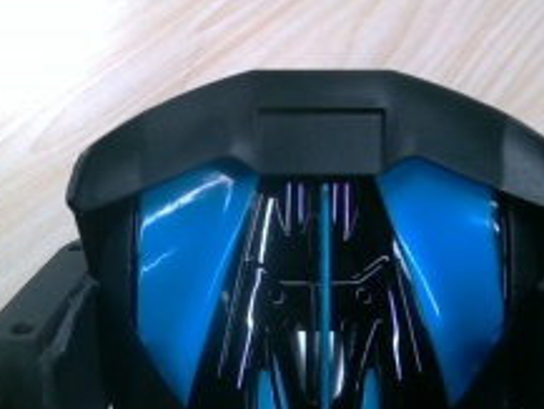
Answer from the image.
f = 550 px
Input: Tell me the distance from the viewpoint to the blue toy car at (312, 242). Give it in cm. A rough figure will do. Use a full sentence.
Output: Along the camera's viewing axis, the blue toy car at (312, 242) is 7 cm out.
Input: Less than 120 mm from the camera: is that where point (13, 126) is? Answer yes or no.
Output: No.
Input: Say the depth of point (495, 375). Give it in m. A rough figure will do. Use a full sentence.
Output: Point (495, 375) lies at roughly 0.08 m from the camera.
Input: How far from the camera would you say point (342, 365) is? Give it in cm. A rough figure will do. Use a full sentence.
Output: Point (342, 365) has a depth from the camera of 8 cm.
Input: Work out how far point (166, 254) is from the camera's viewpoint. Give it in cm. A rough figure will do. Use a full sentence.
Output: Point (166, 254) sits 7 cm from the camera.
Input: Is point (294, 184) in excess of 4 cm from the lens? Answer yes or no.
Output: Yes.
